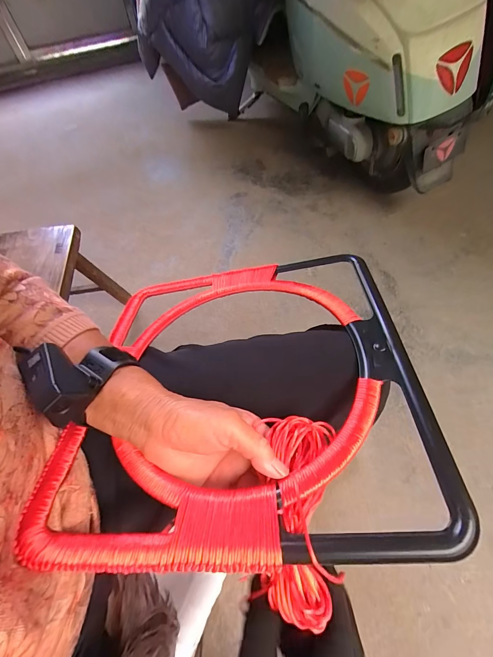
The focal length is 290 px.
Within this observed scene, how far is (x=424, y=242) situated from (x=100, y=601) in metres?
1.205

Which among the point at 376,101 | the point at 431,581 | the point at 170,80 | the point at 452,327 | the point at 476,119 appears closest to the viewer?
the point at 431,581

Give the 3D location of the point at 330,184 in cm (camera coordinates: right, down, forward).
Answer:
(34.3, -58.8, 119.7)

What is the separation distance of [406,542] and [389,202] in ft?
3.854

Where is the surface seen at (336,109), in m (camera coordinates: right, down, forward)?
(0.295, -0.719, 0.960)

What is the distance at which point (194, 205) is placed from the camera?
4.286ft

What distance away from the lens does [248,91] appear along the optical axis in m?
1.483

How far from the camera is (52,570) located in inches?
8.05

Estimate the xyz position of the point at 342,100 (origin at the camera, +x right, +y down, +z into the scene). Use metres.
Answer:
(0.318, -0.756, 0.970)

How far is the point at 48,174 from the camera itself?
5.284 ft

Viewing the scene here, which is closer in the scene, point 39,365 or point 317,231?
point 39,365

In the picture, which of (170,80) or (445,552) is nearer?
(445,552)

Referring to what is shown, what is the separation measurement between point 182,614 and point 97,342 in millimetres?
302

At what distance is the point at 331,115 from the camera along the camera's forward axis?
1.025 meters

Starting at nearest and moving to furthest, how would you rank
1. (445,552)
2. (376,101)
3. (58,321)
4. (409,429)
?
(445,552) < (58,321) < (409,429) < (376,101)

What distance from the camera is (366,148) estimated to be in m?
0.987

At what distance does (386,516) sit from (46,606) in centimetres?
66.6

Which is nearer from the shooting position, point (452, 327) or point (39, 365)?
point (39, 365)

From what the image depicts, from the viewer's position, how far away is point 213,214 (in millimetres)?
1228

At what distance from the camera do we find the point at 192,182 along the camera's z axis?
1530 mm

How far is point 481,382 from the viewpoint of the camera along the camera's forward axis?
0.784m

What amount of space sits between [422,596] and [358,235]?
39.27 inches

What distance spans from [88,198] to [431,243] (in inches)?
61.59
